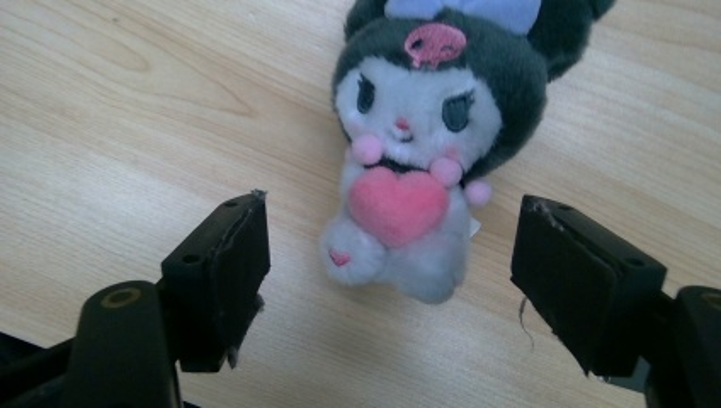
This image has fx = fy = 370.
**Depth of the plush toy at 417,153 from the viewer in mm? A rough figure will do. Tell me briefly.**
Somewhere near 118mm.

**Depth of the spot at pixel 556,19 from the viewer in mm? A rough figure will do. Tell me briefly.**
Somewhere near 119mm.

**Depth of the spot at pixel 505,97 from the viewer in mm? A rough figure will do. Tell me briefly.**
Somewhere near 108mm.

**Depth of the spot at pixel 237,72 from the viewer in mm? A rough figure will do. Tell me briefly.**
Somewhere near 159mm.

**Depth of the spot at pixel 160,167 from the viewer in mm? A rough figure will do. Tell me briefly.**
Somewhere near 161mm.

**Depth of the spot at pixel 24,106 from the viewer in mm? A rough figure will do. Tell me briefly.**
Somewhere near 159mm.

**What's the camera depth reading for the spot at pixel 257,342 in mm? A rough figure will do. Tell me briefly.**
About 169mm from the camera.

